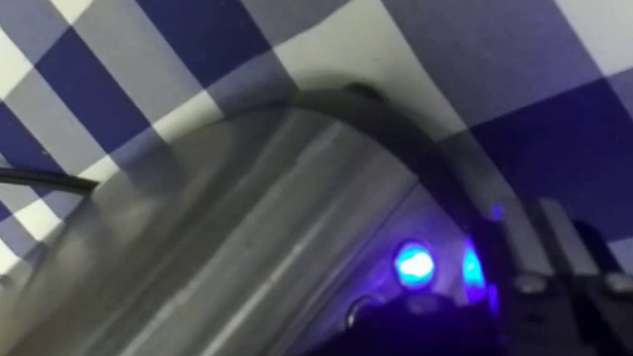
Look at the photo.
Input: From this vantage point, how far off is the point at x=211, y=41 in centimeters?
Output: 24.0
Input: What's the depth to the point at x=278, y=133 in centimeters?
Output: 20.2
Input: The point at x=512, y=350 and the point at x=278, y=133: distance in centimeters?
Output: 11.2
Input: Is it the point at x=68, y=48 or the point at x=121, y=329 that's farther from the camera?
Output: point at x=68, y=48
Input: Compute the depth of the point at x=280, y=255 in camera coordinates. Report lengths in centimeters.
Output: 17.2
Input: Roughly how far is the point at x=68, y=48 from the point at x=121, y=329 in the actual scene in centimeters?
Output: 16.0
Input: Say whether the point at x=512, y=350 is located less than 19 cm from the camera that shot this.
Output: yes
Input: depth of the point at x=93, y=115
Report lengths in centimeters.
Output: 31.0
